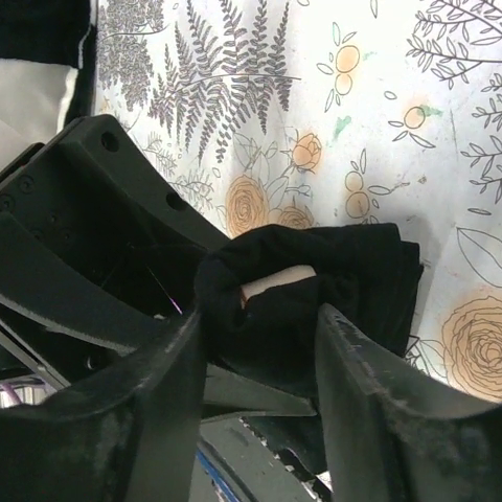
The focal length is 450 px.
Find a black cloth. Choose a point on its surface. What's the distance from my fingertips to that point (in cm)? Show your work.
Where the fingertips would meet: at (261, 312), depth: about 14.9 cm
Black cloth: at (365, 264), depth: about 14.6 cm
Ahead = object depth - fingertip depth = 14.6 - 14.9 = -0.3 cm
Right of the fingertips: about 3.4 cm
Down from the fingertips: about -1.6 cm
Distance = sqrt(ahead^2 + right^2 + down^2) = sqrt((-0.3)^2 + 3.4^2 + (-1.6)^2) = 3.8 cm
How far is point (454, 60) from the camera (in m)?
0.152
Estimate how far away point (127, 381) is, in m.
0.084
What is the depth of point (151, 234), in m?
0.175
